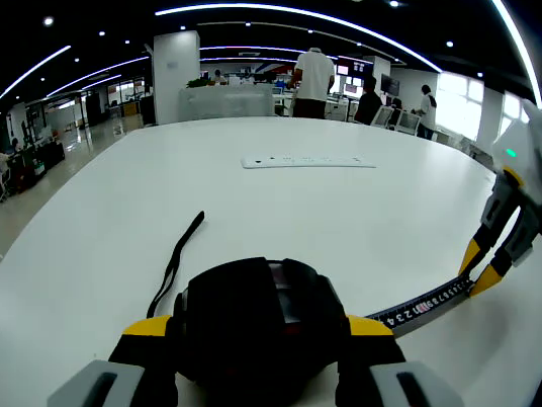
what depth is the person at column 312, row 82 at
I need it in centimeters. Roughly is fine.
229 cm
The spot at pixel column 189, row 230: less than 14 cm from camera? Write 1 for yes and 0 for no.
0
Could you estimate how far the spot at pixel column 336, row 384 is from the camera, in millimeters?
96 mm
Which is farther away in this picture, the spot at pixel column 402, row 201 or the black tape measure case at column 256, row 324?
The spot at pixel column 402, row 201
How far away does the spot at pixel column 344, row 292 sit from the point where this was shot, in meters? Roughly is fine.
0.16 m
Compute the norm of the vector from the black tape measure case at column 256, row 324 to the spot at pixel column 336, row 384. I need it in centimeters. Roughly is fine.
10 cm
